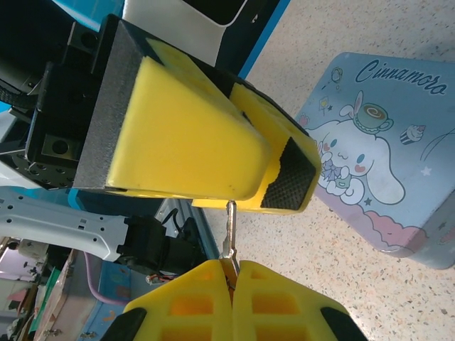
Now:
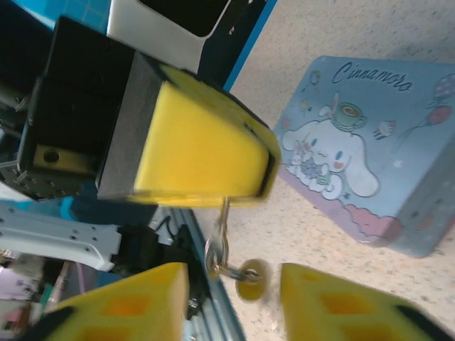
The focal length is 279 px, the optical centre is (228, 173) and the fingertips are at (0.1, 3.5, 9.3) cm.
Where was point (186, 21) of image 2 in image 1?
[207, 7]
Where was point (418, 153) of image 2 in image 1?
[450, 161]
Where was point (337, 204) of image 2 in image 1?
[357, 210]
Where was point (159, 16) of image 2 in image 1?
[178, 1]
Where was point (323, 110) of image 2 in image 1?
[345, 110]
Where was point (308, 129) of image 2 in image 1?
[328, 129]
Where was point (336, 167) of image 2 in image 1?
[357, 170]
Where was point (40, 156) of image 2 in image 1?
[49, 146]
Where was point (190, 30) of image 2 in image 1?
[210, 17]
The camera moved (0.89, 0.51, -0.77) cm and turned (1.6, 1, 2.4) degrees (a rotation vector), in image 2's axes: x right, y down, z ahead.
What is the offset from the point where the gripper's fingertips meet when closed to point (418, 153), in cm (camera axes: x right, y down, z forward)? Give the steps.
Match in image 1: (450, 161)
Lens distortion: small
Without the rotation = (450, 161) rotated by (-1.6, -1, -2.4) degrees = (441, 160)
Shift in x = 441 - 418 = 23 px
Pixels from centre = 441 - 228 = 213 px
Depth = (focal length * move right - pixels from centre * move ahead) / shift = (279 * 0.89 - 213 * (-0.77)) / 23 = (248.31 - (-164.01)) / 23 = 412.32 / 23 = 17.9 cm
Right of the camera = (x - centre x) * depth / focal length = (418 - 228) * 17.9 / 279 = 12.2 cm
Down from the camera = (y - centre y) * depth / focal length = (153 - 173) * 17.9 / 279 = -1.3 cm
Offset = (right, down, depth) - fingertips = (12.2, -1.3, 17.9) - (0.1, 3.5, 9.3) = (12.1, -4.8, 8.6) cm
Between the fingers? no
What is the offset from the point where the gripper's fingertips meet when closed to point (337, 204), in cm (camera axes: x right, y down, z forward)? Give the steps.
Match in image 1: (357, 210)
Lens distortion: small
Without the rotation = (357, 210) rotated by (-1.6, -1, -2.4) degrees = (353, 212)
Shift in x = 353 - 337 = 16 px
Pixels from centre = 353 - 228 = 125 px
Depth = (focal length * move right - pixels from centre * move ahead) / shift = (279 * 0.89 - 125 * (-0.77)) / 16 = (248.31 - (-96.25)) / 16 = 344.56 / 16 = 21.5 cm
Right of the camera = (x - centre x) * depth / focal length = (337 - 228) * 21.5 / 279 = 8.4 cm
Down from the camera = (y - centre y) * depth / focal length = (204 - 173) * 21.5 / 279 = 2.4 cm
Offset = (right, down, depth) - fingertips = (8.4, 2.4, 21.5) - (0.1, 3.5, 9.3) = (8.3, -1.1, 12.2) cm
Between the fingers? no
